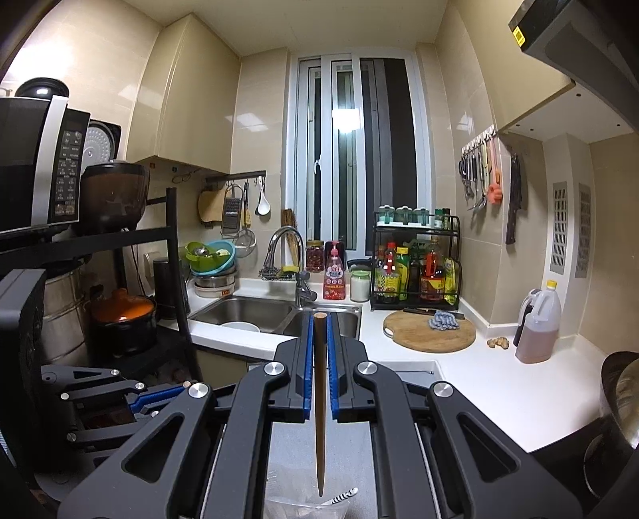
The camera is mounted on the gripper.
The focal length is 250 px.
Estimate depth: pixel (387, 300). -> Estimated at 101 cm.
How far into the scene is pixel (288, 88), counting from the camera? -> I'd estimate 116 cm.
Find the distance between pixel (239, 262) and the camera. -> Pixel (239, 262) sits about 131 cm away.
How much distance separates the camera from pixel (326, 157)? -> Estimated at 125 cm.
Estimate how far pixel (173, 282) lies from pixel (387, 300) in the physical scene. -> roughly 84 cm
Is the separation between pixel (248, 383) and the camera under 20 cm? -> yes
